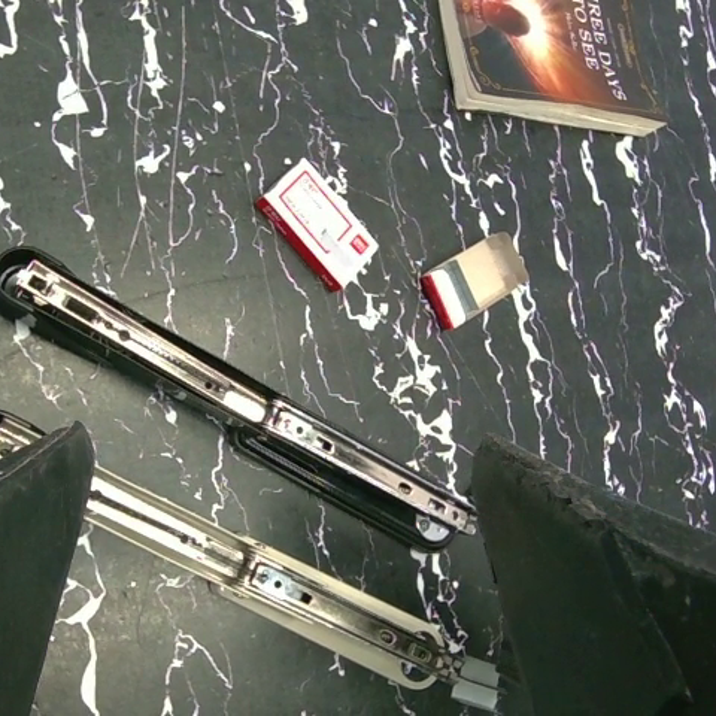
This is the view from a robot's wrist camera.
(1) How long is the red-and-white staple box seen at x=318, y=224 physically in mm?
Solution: around 68 mm
